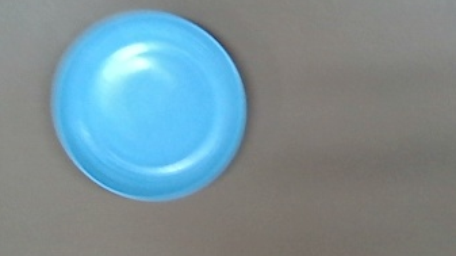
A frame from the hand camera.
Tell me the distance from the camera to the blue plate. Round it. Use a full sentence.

Measured from the camera, the blue plate is 57 cm away.

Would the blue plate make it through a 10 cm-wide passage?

no

